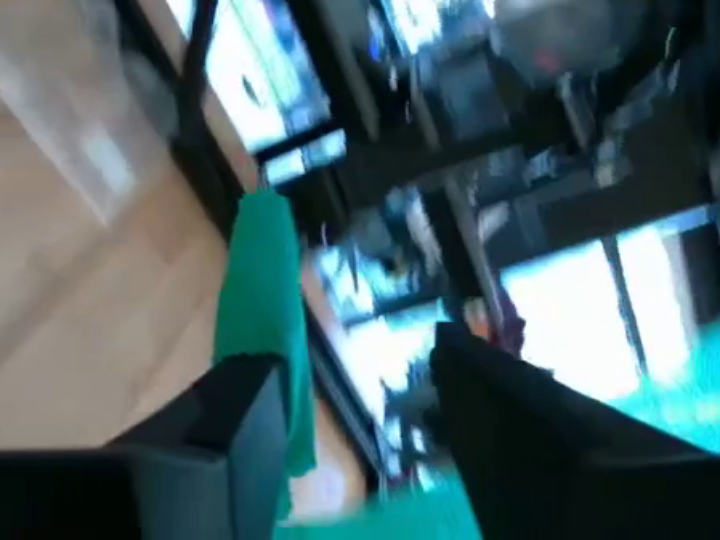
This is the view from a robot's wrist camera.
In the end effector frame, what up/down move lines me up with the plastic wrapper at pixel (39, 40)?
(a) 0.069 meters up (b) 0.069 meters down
(a) 0.069 meters up

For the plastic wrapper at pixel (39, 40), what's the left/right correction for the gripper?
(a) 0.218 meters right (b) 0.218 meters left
(b) 0.218 meters left

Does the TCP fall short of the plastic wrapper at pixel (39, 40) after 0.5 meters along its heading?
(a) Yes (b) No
(b) No

